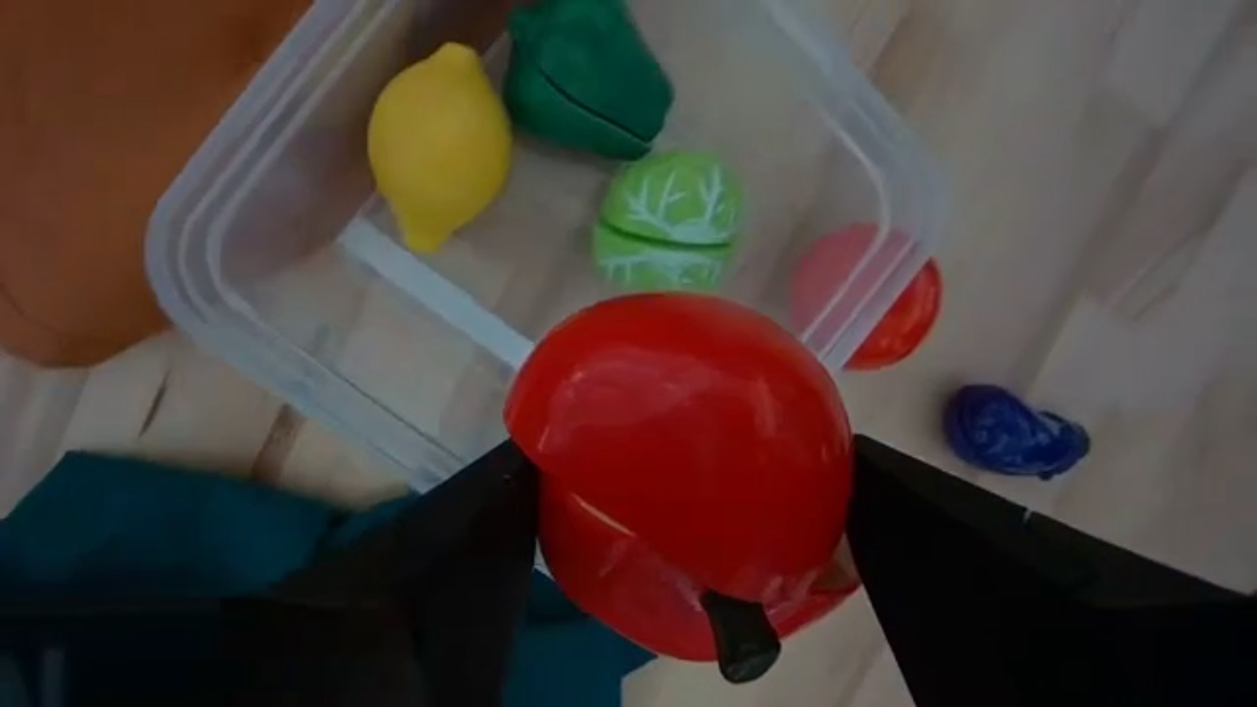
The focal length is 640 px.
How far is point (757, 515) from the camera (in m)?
0.082
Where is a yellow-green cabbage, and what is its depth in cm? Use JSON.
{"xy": [670, 217], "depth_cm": 19.9}
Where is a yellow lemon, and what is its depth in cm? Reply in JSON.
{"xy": [437, 144], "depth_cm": 18.5}
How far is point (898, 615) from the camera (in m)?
0.087
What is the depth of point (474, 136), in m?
0.189
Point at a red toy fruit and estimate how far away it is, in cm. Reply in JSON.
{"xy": [676, 472], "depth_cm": 8.3}
